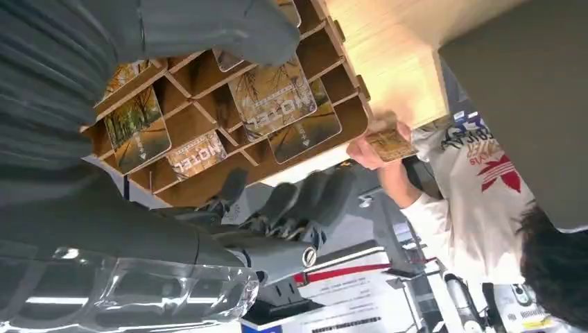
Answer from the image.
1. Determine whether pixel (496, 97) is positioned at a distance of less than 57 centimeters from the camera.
yes
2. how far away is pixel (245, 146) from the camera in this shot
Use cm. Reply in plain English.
The distance from the camera to pixel (245, 146) is 23.1 centimeters.
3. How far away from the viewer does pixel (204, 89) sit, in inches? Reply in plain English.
Pixel (204, 89) appears at a camera distance of 7.8 inches.
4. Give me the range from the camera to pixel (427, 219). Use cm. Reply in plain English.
The distance between the lens and pixel (427, 219) is 72.6 centimeters.
